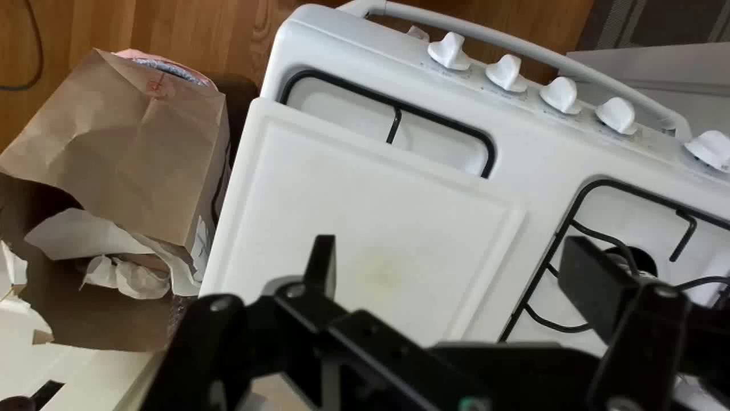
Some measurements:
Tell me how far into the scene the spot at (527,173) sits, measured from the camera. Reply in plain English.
The spot at (527,173) sits 0.345 meters from the camera.

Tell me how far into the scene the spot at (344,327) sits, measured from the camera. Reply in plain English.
The spot at (344,327) sits 0.093 meters from the camera.

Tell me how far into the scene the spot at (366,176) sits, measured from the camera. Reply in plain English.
The spot at (366,176) sits 0.339 meters from the camera.

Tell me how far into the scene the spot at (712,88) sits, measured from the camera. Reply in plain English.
The spot at (712,88) sits 0.474 meters from the camera.

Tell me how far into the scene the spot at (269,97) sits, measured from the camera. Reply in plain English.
The spot at (269,97) sits 0.335 meters from the camera.

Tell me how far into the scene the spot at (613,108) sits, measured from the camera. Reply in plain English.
The spot at (613,108) sits 0.368 meters from the camera.

